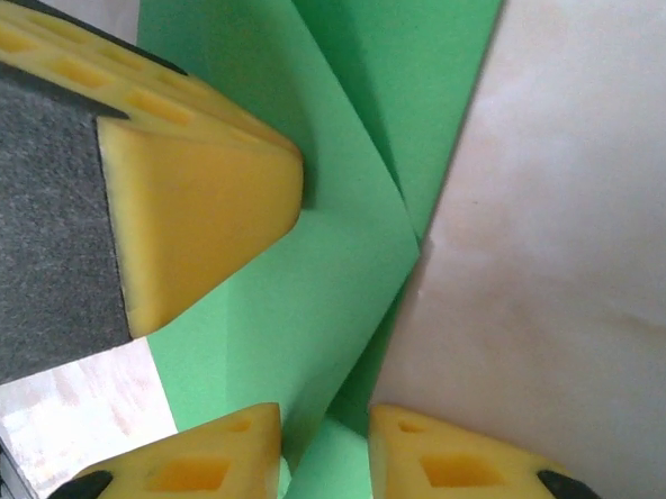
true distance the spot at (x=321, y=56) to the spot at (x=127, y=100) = 0.038 meters
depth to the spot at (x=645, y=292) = 0.062 meters
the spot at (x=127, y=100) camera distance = 0.068 meters
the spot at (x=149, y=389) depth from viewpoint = 0.150 meters
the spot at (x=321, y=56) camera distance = 0.087 meters
